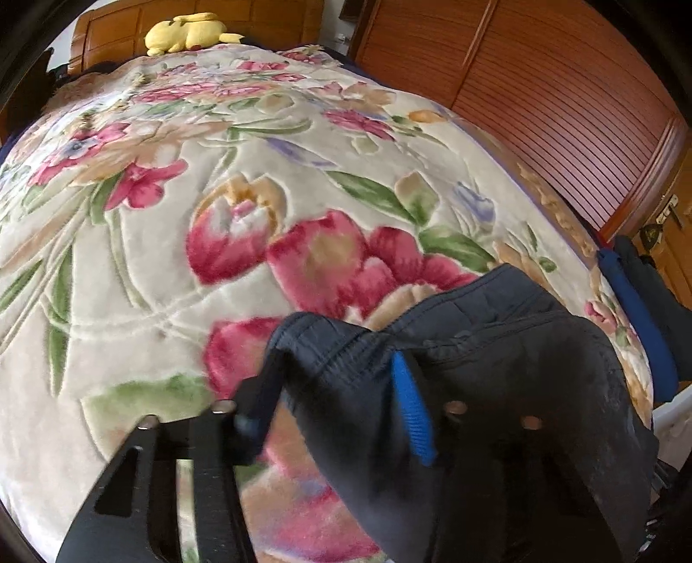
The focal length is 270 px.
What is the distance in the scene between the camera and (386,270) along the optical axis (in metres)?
0.22

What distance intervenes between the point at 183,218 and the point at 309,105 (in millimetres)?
363

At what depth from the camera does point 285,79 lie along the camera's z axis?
1.780 ft

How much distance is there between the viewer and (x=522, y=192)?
0.39 metres

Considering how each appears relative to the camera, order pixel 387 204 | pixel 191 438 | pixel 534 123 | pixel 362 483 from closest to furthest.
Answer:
pixel 191 438, pixel 362 483, pixel 387 204, pixel 534 123

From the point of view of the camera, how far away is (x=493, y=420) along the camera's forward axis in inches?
2.52

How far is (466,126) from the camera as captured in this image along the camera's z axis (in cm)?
46.4

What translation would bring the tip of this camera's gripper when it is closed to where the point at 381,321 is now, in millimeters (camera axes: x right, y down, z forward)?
(30, -14, 56)

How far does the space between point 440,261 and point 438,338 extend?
0.356 feet

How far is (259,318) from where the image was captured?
16.1cm

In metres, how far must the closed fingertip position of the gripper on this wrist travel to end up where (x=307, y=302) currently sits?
0.06

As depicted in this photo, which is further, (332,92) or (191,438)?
(332,92)

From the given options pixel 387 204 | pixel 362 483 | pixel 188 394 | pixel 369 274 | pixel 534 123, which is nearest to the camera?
pixel 362 483

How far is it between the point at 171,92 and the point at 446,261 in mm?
707

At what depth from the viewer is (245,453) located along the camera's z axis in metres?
0.07

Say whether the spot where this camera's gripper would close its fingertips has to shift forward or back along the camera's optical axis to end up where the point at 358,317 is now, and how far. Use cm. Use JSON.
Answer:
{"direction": "forward", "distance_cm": 5.4}

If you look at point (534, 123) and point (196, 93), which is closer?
point (196, 93)

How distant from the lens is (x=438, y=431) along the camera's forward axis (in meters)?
0.07

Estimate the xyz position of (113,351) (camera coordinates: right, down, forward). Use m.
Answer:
(-0.140, 0.037, 0.118)

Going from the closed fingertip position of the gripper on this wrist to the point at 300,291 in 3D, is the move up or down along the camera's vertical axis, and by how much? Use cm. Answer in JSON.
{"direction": "up", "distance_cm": 3.4}

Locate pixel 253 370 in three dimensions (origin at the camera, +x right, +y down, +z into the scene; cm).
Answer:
(-4.9, 4.5, 14.2)

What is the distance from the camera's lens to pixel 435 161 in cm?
39.3

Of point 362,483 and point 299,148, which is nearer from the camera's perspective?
point 362,483

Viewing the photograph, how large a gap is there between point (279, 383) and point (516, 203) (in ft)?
1.55

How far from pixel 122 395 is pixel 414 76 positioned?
47.78 inches

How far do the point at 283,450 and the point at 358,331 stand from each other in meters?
0.08

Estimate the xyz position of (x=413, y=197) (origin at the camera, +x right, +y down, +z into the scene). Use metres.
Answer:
(0.089, -0.112, 0.299)
